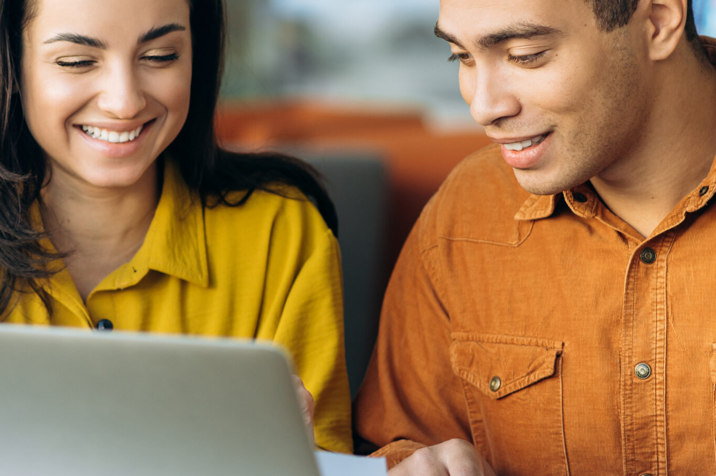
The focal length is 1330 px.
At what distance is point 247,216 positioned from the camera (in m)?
1.64

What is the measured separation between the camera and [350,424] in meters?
1.55

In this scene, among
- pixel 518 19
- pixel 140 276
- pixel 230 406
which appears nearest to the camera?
pixel 230 406

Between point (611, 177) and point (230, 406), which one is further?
point (611, 177)

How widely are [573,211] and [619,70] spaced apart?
0.18 metres

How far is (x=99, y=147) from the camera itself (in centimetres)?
150

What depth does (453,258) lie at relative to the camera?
1.52 m

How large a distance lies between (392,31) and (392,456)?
7570mm

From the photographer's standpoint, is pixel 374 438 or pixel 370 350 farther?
pixel 370 350

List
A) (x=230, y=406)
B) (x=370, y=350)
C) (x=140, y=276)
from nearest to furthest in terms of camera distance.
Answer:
1. (x=230, y=406)
2. (x=140, y=276)
3. (x=370, y=350)

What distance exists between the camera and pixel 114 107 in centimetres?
145

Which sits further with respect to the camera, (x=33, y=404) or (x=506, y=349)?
(x=506, y=349)

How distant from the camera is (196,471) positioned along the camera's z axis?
87 centimetres

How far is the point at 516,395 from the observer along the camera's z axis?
4.73 feet

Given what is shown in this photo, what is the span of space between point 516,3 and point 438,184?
1240 millimetres

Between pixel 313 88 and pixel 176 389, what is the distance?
829 cm

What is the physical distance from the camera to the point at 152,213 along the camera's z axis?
1645 mm

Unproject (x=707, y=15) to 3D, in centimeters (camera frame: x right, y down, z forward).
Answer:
(57, -36, 215)

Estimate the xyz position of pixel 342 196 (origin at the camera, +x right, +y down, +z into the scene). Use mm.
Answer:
(-25, -67, 2144)

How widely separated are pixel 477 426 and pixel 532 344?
0.12 metres

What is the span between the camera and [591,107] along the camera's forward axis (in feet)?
4.38

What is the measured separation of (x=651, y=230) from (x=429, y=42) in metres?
7.29

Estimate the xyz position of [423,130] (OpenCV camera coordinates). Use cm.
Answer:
(21, -35, 426)
